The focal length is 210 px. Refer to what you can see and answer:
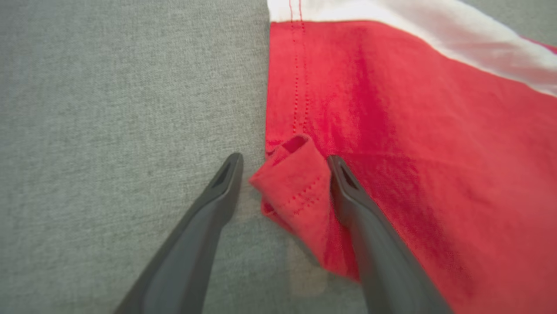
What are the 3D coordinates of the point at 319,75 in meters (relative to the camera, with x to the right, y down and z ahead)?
(0.023, -0.041, 0.117)

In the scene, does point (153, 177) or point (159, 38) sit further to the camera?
point (159, 38)

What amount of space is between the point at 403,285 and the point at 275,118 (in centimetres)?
8.2

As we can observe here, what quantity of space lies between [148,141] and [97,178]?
2.7cm

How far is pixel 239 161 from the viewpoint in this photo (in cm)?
9.6

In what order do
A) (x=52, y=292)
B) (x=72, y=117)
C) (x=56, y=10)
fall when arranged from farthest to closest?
(x=56, y=10) → (x=72, y=117) → (x=52, y=292)

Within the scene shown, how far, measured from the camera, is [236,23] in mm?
130

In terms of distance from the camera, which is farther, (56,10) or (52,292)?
(56,10)

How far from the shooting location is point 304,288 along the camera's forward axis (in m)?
0.088

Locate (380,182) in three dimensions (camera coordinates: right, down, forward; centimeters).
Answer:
(4.7, 1.5, 9.7)

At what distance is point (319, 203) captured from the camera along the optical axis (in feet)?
0.295

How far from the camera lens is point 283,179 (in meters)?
0.086

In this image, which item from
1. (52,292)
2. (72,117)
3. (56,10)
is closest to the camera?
(52,292)

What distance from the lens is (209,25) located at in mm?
128

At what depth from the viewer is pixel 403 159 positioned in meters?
0.093

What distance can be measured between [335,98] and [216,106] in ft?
0.205

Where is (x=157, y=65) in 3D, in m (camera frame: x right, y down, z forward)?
(-0.067, -0.047, 0.115)

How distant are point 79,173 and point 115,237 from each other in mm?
35

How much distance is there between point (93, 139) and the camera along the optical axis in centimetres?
9.9

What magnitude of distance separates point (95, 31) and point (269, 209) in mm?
146

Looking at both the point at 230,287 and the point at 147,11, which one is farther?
the point at 147,11

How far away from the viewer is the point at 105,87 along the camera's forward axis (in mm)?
108
